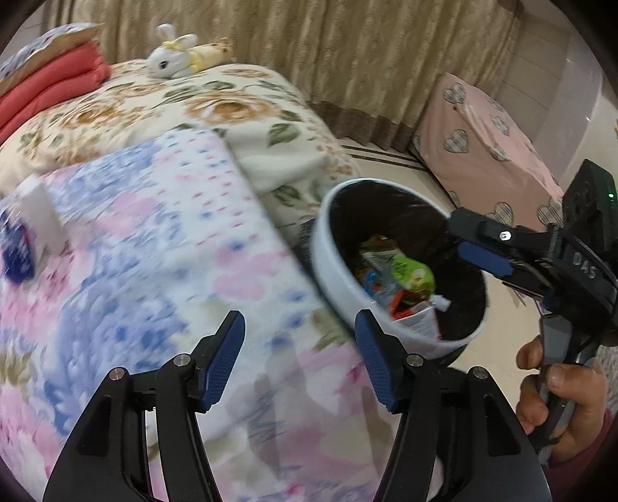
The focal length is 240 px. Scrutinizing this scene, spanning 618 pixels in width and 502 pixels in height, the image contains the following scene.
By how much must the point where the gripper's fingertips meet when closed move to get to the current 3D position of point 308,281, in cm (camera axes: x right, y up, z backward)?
(0.9, 1.3, -6.0)

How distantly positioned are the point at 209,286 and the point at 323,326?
9.0cm

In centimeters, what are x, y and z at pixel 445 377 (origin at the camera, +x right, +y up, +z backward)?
(5.4, -4.5, -6.5)

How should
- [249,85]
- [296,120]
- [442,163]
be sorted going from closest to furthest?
[296,120] → [249,85] → [442,163]

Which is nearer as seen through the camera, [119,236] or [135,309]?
[135,309]

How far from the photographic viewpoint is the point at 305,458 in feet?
0.351

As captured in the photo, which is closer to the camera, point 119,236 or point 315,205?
point 119,236

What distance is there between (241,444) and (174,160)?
31.0 centimetres

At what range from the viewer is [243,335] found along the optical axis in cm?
11.5

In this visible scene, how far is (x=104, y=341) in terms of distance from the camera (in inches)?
4.78

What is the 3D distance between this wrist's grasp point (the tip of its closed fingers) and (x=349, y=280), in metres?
0.045

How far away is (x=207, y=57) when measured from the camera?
1.774ft

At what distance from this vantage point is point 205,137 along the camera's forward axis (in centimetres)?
31.0

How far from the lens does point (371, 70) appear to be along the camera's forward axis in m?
1.154

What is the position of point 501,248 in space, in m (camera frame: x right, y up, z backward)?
(0.114, 0.003, -0.097)

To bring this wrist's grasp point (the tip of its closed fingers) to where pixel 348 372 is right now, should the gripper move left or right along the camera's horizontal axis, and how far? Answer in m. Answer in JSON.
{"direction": "right", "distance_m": 0.035}

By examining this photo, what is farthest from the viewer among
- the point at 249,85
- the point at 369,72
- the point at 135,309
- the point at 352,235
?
the point at 369,72

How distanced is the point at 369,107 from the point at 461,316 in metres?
1.604

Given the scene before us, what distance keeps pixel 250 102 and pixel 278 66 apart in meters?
1.060

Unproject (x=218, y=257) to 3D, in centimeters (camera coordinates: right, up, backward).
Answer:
(-6.4, -0.3, -18.6)

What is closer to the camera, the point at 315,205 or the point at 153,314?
the point at 153,314

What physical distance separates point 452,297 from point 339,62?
59.40 inches

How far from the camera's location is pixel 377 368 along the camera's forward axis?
8.1 cm

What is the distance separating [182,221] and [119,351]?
129 millimetres

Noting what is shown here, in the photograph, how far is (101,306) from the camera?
13.5 centimetres

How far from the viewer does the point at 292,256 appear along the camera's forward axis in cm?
20.6

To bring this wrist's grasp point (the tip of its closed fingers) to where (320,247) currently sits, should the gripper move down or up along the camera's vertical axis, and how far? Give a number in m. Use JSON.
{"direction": "up", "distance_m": 0.039}
